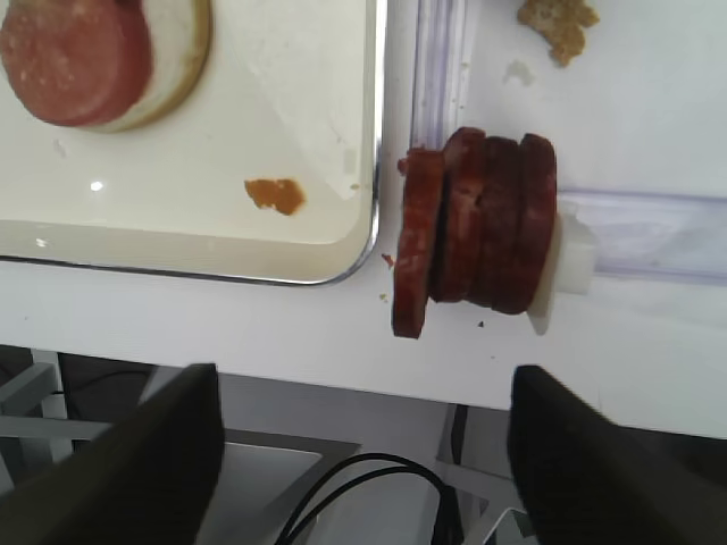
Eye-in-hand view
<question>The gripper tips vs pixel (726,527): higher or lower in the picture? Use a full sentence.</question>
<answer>In the picture, the gripper tips appear higher than pixel (726,527).</answer>
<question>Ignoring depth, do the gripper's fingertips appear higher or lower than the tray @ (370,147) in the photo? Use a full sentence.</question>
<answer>The gripper's fingertips are lower in the photo.</answer>
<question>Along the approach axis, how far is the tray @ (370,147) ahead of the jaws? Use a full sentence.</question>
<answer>Projected onto the approach axis, the distance from the fingertips to the tray @ (370,147) comes to 124 mm.</answer>
